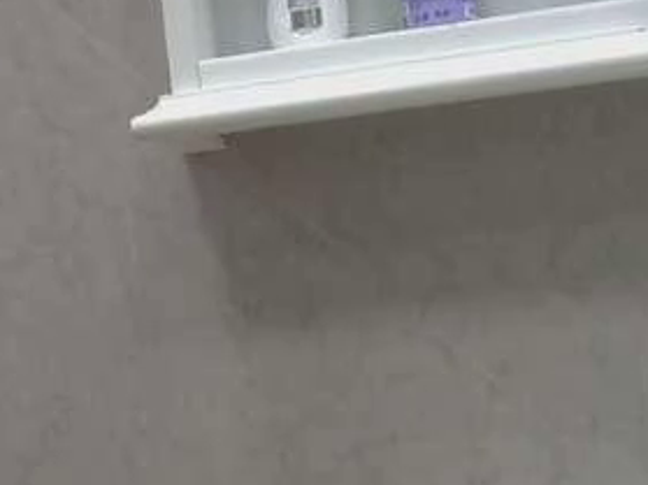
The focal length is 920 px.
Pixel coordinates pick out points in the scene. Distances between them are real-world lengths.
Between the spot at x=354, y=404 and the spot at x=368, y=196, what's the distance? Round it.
They're about 0.14m apart.
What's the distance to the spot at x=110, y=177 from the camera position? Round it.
The spot at x=110, y=177 sits about 0.65m away.
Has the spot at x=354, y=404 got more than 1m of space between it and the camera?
nope
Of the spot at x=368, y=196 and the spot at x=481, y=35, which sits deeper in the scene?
The farther one is the spot at x=368, y=196.
